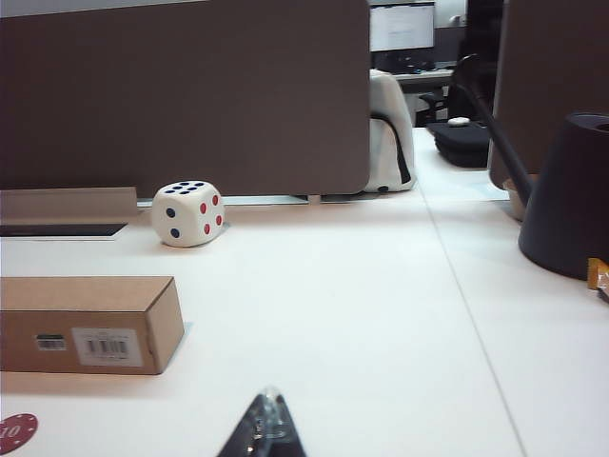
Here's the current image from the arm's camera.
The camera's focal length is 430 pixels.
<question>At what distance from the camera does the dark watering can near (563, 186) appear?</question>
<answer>I'd estimate 496 millimeters.</answer>
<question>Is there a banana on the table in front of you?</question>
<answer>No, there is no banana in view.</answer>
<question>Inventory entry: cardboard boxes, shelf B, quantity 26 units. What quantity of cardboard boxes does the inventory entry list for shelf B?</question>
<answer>The entry lists 26 units.</answer>
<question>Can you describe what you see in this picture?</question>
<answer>A white tabletop holds a large white die, a brown cardboard box with a label, part of a red chip and a dark object with a long spout, with grey-brown panels and an office area behind.</answer>
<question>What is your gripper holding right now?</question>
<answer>Nothing that can be seen.</answer>
